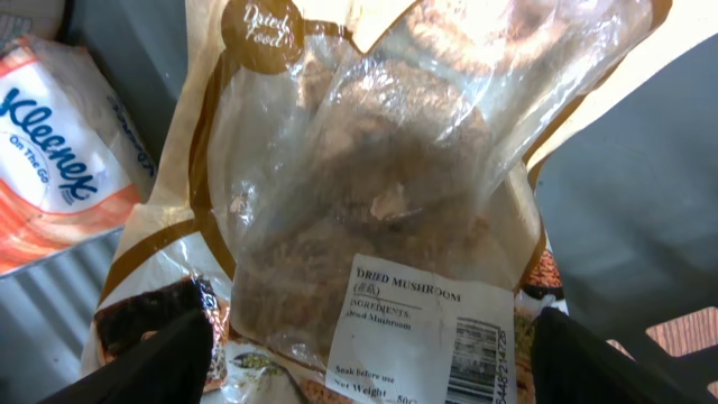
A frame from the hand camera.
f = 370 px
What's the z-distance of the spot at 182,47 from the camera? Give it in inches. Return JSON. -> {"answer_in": 4.4}
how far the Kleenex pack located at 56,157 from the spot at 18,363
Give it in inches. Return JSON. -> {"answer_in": 3.7}
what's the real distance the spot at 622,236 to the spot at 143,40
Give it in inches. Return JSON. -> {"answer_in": 7.1}
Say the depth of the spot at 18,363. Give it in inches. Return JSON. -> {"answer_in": 5.2}
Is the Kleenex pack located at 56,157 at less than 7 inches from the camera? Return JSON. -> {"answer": true}
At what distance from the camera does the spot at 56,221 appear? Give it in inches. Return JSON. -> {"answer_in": 3.8}
